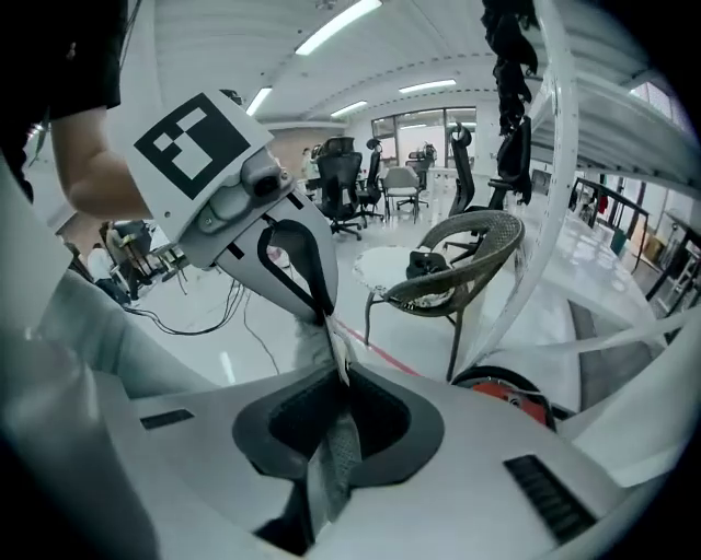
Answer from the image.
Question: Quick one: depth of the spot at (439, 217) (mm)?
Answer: 2294 mm.

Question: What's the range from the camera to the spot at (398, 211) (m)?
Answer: 2.705 m.

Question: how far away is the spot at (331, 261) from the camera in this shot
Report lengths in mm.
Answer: 157 mm.

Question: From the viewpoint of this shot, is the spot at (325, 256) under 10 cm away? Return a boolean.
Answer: False

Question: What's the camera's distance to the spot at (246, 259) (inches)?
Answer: 4.5 in.

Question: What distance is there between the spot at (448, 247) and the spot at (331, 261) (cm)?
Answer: 172.0 cm.

